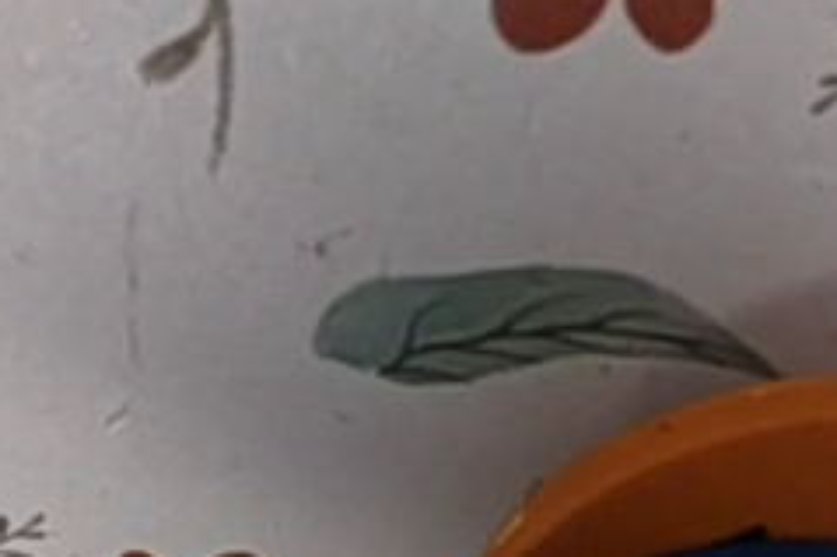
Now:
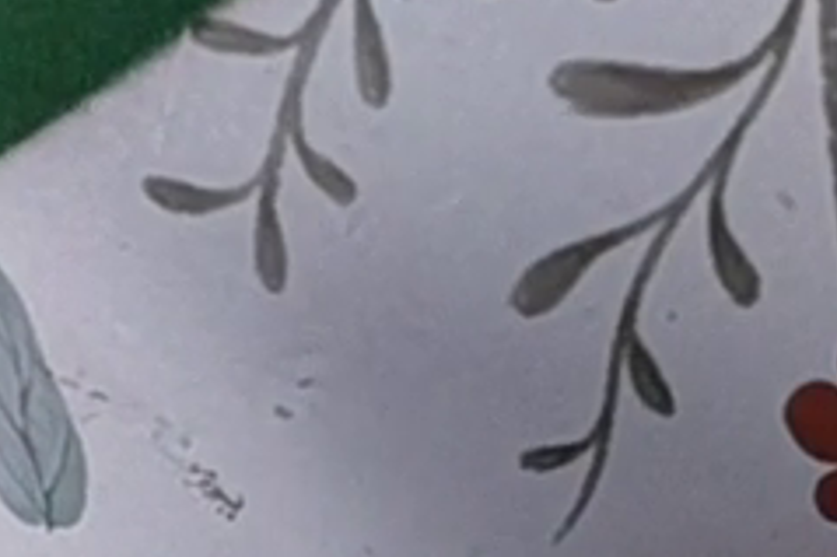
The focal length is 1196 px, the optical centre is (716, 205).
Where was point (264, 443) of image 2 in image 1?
out of view
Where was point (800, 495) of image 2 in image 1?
[476, 26]
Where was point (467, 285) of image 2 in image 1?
out of view
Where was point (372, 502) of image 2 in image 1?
[3, 188]
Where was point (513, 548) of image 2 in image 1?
[166, 197]
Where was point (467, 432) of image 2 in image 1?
[73, 56]
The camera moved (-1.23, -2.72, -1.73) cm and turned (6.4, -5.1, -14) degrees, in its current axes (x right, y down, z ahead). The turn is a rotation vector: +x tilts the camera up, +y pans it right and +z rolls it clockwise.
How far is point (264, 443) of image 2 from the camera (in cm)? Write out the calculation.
Match in image 1: out of view, so can't triangulate
Estimated depth ~ 8.8 cm
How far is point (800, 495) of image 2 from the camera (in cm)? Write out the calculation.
Match in image 1: (476, 26)
Lens distortion: small
With the camera's turn undone = (476, 26) rotated by (-6.4, 5.1, 14) degrees = (619, 123)
Disparity in y = 123 - 495 = -372 px
Pixels from centre = 123 - 205 = -82 px
Depth = (focal length * move down - pixels from centre * move ahead) / disparity = (1196 * (-2.72) - (-82) * (-1.73)) / (-372) = (-3253.12 - 141.86) / (-372) = -3394.98 / (-372) = 9.1 cm
